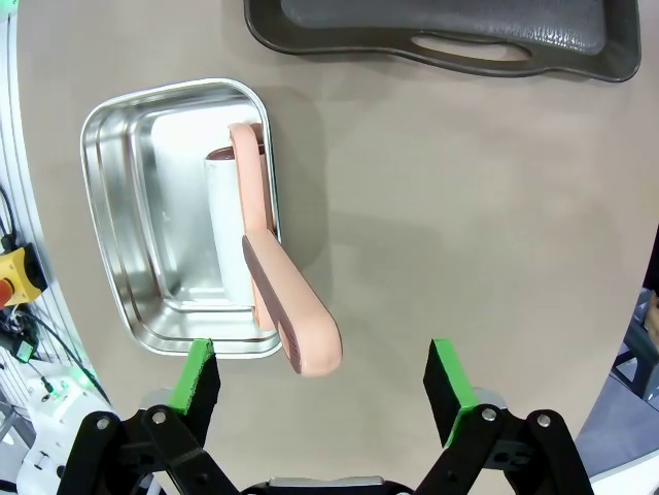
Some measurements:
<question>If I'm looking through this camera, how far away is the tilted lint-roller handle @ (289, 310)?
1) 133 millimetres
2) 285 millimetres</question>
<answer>1</answer>
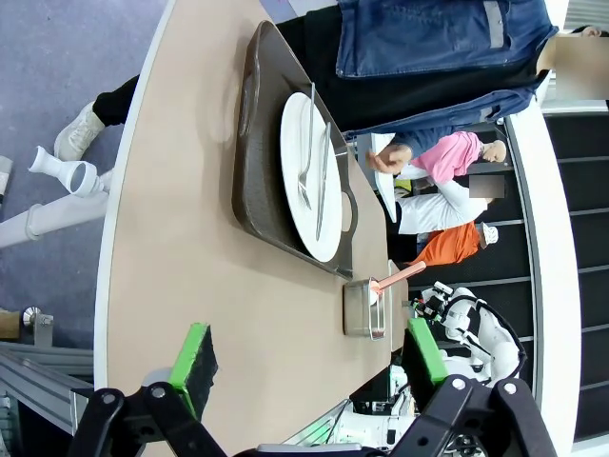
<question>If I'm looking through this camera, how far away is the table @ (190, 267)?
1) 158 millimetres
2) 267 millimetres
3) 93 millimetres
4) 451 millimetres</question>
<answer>2</answer>
